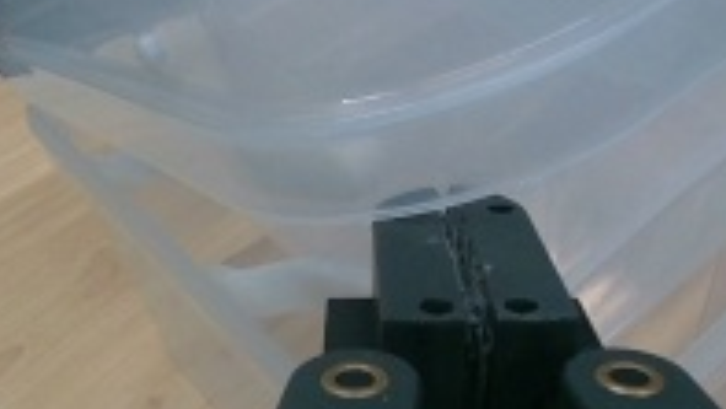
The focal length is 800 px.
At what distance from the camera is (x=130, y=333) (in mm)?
286

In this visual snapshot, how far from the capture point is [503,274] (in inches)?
3.67

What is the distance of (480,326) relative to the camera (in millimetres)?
88

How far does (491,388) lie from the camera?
0.085 m

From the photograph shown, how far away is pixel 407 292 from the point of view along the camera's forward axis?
0.090 metres
